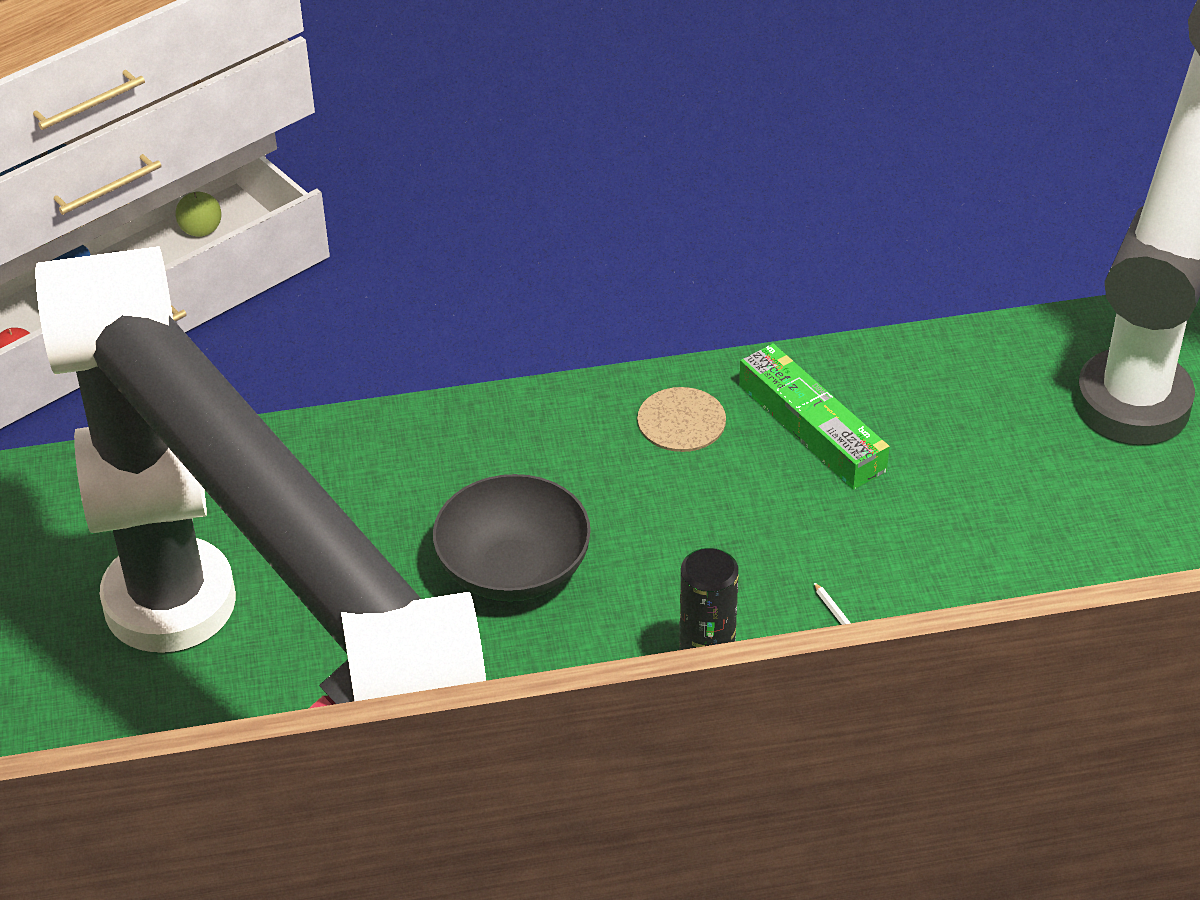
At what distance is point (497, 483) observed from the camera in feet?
7.556

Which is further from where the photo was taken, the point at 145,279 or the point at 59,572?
the point at 59,572

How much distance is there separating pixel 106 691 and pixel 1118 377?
3.499 ft

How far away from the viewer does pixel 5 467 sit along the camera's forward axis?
238.9 cm

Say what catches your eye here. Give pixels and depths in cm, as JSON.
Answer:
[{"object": "box", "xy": [814, 416], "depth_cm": 237.1}, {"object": "bowl", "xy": [511, 536], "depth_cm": 230.5}]

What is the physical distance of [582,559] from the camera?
2232mm

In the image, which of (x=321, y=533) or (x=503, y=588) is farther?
(x=503, y=588)

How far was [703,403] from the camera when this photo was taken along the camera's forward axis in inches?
95.92

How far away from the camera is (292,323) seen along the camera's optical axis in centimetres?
354.1

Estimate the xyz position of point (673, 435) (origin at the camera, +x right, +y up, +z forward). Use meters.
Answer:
(0.077, 0.015, 2.403)

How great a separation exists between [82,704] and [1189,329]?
1.243 meters

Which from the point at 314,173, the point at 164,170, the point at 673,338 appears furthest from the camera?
the point at 314,173

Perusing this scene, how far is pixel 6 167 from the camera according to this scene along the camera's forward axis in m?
3.102

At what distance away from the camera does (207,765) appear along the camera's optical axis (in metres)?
1.571

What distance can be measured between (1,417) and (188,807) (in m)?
1.880

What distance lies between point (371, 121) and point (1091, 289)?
123.6cm

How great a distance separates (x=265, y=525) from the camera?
1886mm

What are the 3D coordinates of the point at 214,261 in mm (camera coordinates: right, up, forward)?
(-583, 285, 3471)
